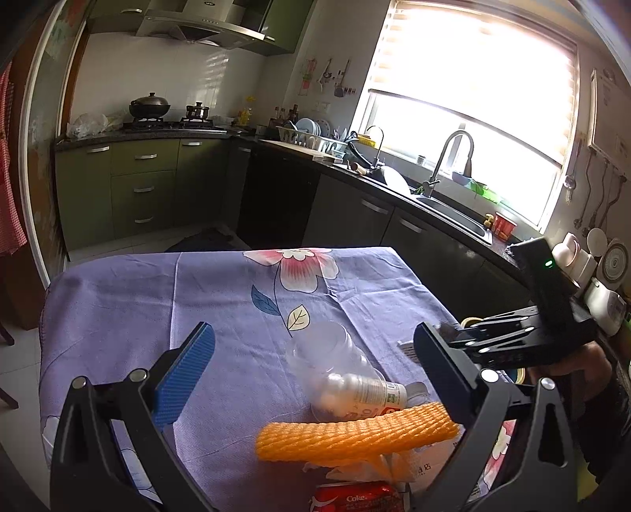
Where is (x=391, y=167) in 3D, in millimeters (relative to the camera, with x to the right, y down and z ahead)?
(489, -571, 1394)

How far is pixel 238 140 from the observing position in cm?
146.9

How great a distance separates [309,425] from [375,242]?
89.9cm

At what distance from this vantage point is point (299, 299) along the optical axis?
352 millimetres

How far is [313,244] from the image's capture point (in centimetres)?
122.7

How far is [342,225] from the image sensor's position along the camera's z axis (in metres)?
1.083

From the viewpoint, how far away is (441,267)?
2.681 feet

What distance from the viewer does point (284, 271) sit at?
1.232ft

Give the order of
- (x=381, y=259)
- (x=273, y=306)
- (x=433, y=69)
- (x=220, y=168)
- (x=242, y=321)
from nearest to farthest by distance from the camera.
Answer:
(x=242, y=321), (x=273, y=306), (x=381, y=259), (x=433, y=69), (x=220, y=168)

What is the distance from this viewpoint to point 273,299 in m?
0.338

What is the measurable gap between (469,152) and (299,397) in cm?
116.3

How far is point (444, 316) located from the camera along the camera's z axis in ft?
1.322

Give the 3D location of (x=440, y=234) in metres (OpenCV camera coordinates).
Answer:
(0.460, -0.084, 0.794)

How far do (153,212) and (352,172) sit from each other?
4.276ft

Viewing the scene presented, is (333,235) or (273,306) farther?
(333,235)

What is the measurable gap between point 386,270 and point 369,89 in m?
1.549

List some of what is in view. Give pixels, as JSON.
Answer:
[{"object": "sink", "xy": [453, 212]}, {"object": "red Coke can", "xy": [355, 499]}, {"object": "orange net", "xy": [355, 437]}]

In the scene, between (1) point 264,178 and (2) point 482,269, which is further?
(1) point 264,178
